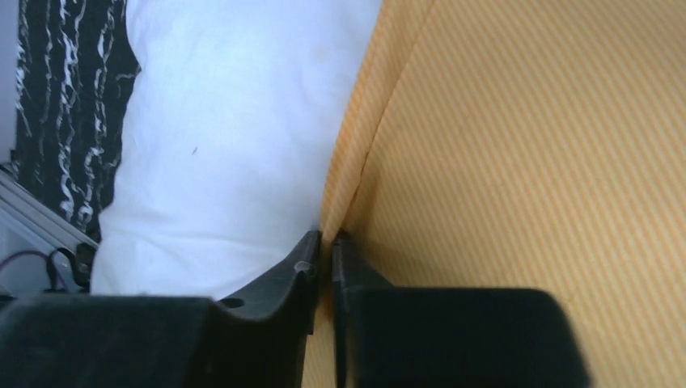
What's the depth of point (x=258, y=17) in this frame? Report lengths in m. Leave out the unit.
0.146
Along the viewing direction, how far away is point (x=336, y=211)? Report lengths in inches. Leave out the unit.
5.5
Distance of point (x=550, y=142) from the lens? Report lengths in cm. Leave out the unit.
10.5
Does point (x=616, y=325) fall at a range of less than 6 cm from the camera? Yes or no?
No.
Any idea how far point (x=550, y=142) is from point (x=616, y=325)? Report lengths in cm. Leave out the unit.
5.5
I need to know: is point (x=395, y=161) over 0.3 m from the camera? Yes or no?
No.
